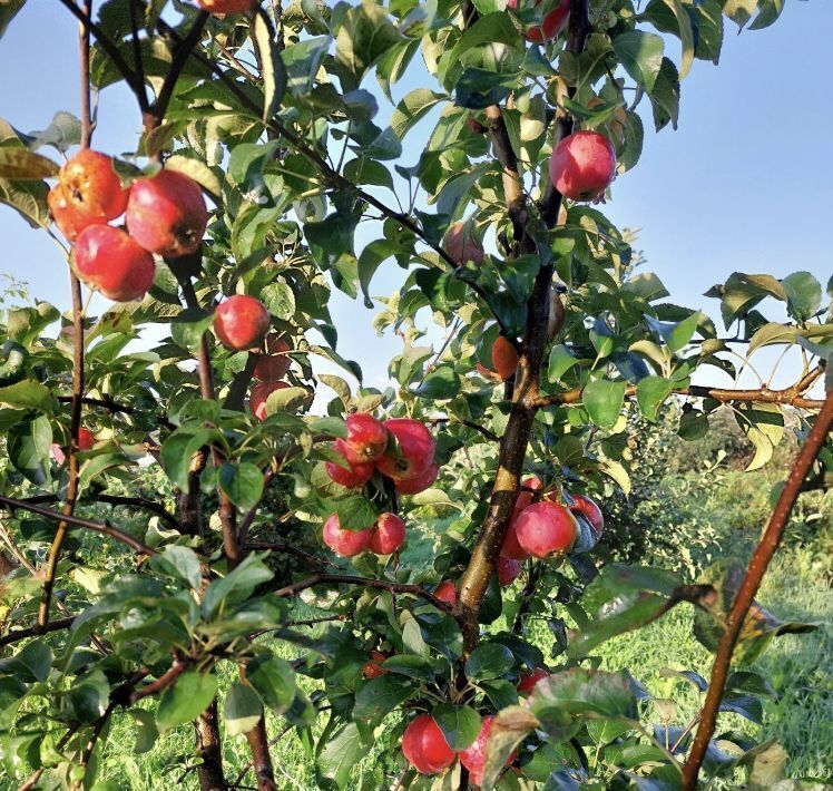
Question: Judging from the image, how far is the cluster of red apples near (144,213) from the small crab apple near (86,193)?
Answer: ~1.5 in.

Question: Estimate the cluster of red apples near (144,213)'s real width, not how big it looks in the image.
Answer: ~3.3 in.

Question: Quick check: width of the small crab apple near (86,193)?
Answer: ~1.9 in.

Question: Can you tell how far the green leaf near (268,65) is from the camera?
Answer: ~23.3 in.

